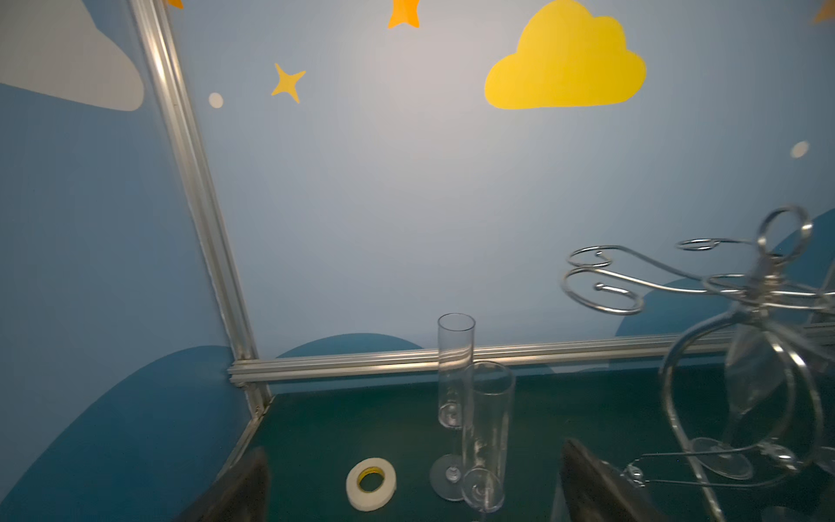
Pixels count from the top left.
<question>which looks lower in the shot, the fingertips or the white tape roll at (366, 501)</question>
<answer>The white tape roll at (366, 501) is lower in the shot.</answer>
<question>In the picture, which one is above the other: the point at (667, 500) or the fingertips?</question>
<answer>In the picture, the fingertips are above the point at (667, 500).</answer>
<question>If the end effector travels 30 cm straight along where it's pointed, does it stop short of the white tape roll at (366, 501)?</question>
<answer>nope</answer>
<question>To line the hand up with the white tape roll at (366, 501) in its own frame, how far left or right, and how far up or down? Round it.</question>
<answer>Shift 6 cm to the left and 33 cm down.</answer>
